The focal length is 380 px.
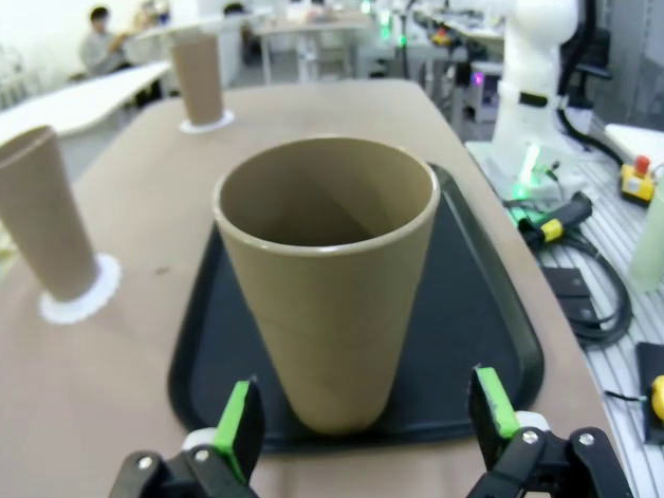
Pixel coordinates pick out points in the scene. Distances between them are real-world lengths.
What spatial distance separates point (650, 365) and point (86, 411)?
24.20 inches

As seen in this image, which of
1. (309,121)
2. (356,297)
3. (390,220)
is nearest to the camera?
(356,297)

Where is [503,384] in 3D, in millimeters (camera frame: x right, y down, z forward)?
(119, 93, 237)

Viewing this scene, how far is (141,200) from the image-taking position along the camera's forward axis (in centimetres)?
45.0

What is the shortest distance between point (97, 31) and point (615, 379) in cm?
374.0

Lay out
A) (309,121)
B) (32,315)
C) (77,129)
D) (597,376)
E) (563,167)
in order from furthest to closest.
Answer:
1. (77,129)
2. (563,167)
3. (309,121)
4. (597,376)
5. (32,315)

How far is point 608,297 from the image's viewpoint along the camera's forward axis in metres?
0.47

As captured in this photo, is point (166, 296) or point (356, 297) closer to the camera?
point (356, 297)

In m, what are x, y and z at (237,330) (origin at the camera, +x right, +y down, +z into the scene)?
(-0.073, 0.062, 0.287)

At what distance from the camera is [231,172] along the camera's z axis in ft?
0.50

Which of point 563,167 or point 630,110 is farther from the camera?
point 630,110

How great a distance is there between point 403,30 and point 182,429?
1937 mm

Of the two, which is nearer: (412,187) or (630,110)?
(412,187)

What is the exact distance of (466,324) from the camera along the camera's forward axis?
0.921ft

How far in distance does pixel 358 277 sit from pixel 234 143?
49.8cm

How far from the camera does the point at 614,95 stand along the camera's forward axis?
2.79 metres

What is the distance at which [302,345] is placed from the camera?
145mm

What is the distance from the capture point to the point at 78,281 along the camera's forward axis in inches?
12.34

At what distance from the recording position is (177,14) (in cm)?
289.6

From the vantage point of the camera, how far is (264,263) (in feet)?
0.38

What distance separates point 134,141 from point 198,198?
0.950 feet

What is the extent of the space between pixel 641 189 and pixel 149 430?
92.3 cm

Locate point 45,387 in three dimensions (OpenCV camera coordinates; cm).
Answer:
(-23.7, 11.3, 24.1)
